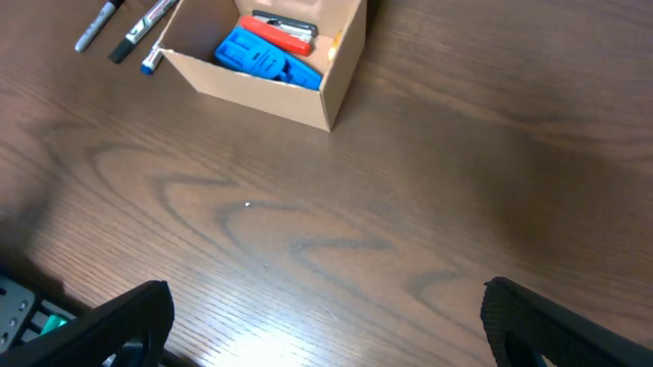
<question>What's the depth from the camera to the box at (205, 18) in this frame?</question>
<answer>roughly 40.6 cm</answer>
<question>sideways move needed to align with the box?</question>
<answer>14.8 cm left</answer>
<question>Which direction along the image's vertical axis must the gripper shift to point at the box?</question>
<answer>up</answer>
